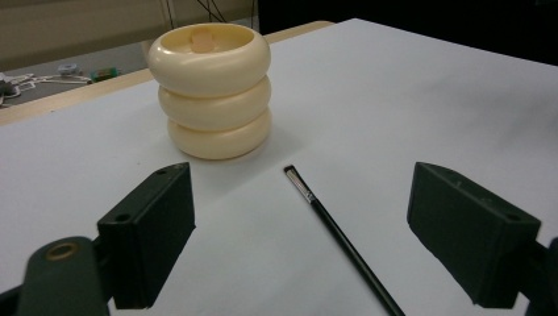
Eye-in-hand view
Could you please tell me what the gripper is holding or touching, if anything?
Nothing at the moment.
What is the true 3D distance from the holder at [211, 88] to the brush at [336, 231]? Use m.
0.141 meters.
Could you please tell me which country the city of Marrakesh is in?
Marrakesh is in Morocco.
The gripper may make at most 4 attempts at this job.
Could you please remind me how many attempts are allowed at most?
4 attempts.
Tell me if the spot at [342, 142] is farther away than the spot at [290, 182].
Yep.
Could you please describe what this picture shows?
A dark, open gripper faces a white tabletop with a thin black brush lying on it and a cream-coloured, ringed container standing behind.
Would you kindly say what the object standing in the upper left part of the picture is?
A cream-coloured, ringed cup or holder.
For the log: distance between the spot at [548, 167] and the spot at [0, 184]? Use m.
0.487 meters.
